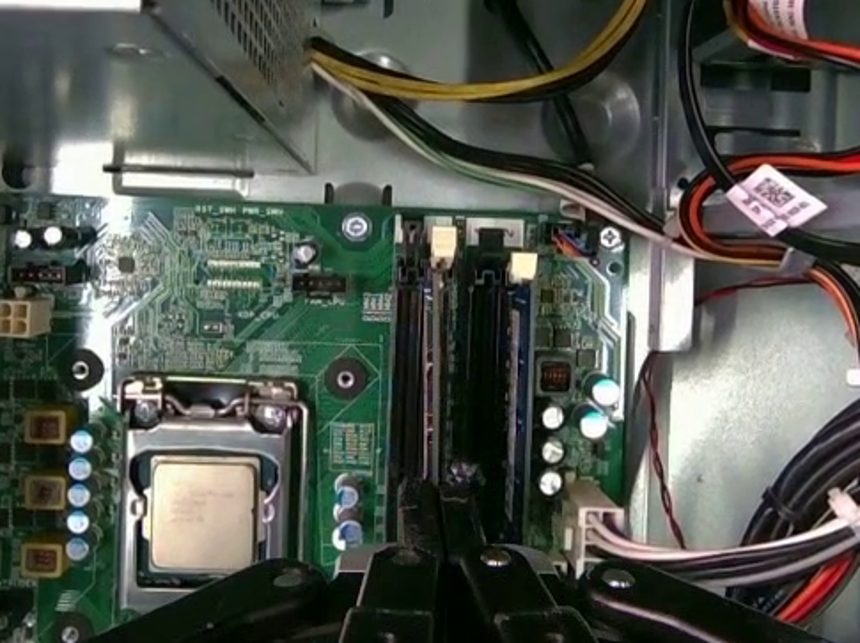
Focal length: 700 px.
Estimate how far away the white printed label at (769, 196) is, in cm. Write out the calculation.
Physical span ≈ 1.3 cm
Edge pixels: (749, 178), (801, 224)
Span in the image = √((801 − 749)² + (224 − 178)²) = 69 px
Distance = focal length × physical span ÷ span in the image = 700 × 1.3 ÷ 69 = 13.2 cm
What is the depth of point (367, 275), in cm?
20.1
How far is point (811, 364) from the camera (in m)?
0.219
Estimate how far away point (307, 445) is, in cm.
19.7
